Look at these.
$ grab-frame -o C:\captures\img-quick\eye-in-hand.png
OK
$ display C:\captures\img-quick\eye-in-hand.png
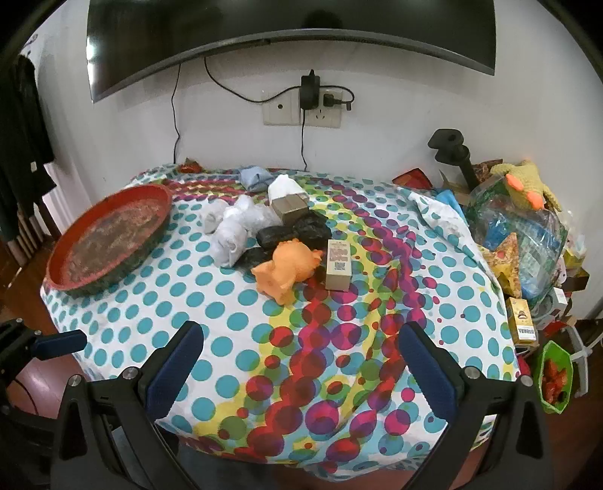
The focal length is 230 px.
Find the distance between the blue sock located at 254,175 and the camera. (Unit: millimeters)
417mm
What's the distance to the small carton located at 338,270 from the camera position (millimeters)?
261mm
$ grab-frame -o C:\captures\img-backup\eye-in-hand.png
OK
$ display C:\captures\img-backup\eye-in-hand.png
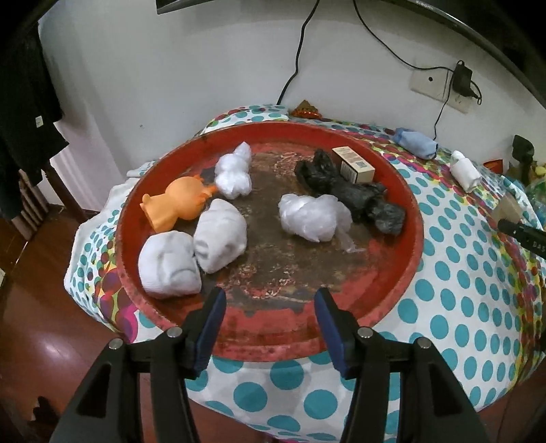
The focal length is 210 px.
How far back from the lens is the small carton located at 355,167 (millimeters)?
229mm
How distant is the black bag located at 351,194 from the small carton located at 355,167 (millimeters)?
56mm
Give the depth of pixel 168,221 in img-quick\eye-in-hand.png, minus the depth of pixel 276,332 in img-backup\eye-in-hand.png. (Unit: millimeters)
224mm
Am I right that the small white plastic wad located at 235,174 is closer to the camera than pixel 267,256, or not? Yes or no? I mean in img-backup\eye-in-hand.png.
no
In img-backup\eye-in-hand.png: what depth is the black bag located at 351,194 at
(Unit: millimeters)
197mm
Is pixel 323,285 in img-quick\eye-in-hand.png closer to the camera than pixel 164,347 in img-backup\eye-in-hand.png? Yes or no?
no
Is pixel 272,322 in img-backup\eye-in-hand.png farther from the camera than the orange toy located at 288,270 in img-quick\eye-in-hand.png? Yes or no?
no
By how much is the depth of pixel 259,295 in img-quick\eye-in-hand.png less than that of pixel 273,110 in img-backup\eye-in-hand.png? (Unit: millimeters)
105mm
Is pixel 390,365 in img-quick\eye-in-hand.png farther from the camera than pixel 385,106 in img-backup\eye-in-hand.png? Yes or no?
no
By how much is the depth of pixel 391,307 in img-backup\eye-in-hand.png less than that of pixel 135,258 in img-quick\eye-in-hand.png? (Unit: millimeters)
173mm
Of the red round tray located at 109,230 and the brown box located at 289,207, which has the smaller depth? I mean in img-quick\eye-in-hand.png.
the brown box
